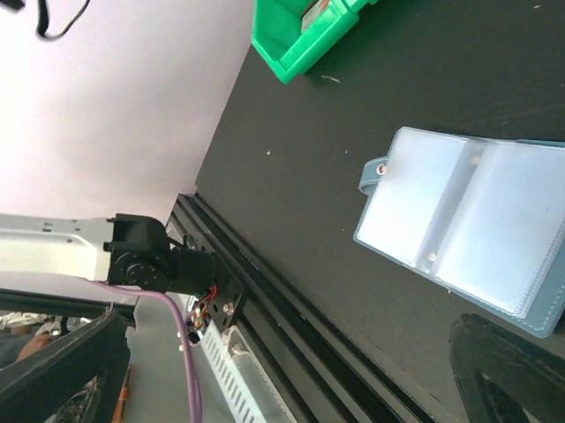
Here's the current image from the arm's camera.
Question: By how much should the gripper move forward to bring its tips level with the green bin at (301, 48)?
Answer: 38.4 cm

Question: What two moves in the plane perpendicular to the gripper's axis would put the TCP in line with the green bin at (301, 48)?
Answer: Right: 1.7 cm, up: 6.9 cm

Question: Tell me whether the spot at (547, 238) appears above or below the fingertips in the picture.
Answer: Above

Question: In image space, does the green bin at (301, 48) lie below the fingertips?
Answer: No

